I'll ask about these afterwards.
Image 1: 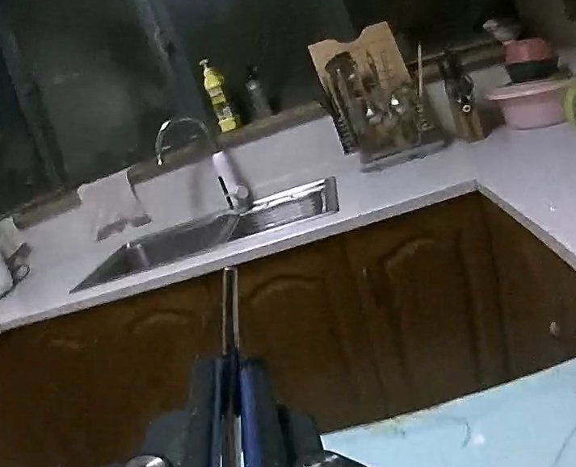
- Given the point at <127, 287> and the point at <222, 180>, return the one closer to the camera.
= point at <127, 287>
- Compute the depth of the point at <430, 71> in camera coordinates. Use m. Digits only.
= 1.47
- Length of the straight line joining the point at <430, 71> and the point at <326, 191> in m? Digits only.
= 0.51
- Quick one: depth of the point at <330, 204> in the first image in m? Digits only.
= 1.34
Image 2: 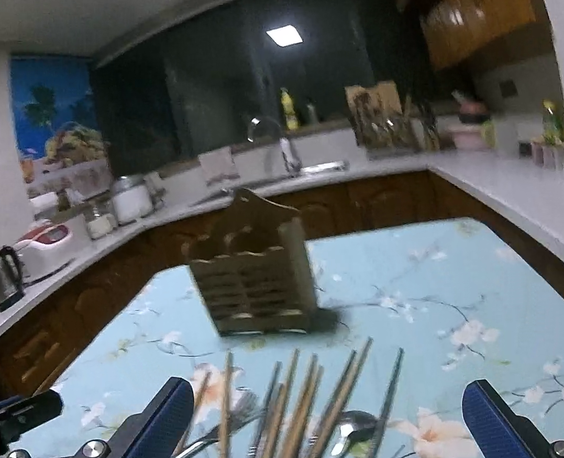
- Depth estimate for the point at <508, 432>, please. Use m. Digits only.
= 0.06
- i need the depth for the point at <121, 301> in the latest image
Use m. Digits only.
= 1.38
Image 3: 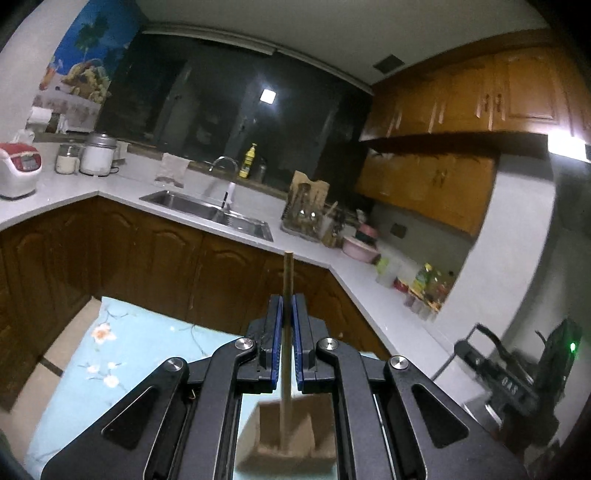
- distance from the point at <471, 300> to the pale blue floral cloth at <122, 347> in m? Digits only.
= 1.13
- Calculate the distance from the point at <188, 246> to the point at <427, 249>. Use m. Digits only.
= 1.42
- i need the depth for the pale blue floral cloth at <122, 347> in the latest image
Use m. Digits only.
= 0.34
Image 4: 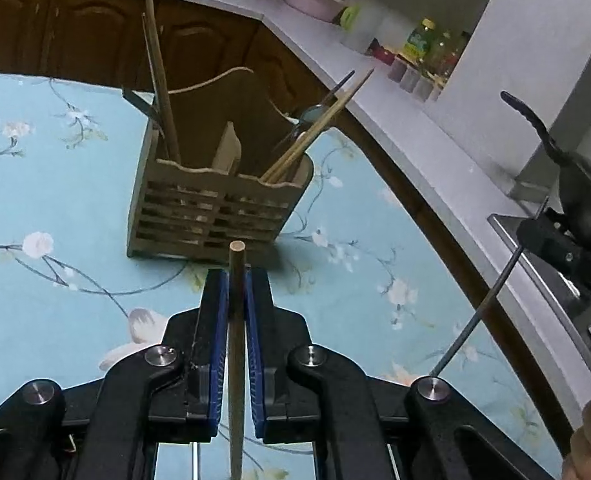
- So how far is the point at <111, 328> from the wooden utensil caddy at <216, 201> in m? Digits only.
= 0.14
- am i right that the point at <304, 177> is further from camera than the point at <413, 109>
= nope
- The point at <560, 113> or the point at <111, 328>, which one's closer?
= point at <111, 328>
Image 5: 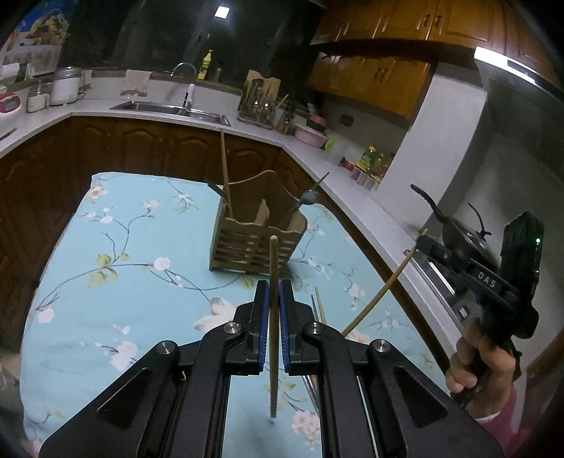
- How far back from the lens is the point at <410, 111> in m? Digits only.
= 0.76
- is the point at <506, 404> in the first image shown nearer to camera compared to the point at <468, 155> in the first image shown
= yep
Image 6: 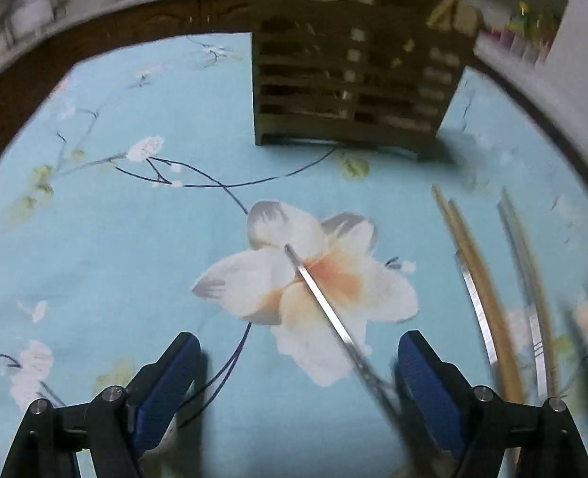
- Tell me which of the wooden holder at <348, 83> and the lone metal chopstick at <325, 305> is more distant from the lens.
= wooden holder
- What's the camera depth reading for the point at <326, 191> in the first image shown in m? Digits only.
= 1.49
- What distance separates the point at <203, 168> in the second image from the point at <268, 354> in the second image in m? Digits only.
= 1.85
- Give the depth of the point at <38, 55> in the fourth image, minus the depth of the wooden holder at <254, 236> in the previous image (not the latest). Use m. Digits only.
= 0.63
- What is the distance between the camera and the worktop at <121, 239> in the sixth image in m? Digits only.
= 0.15
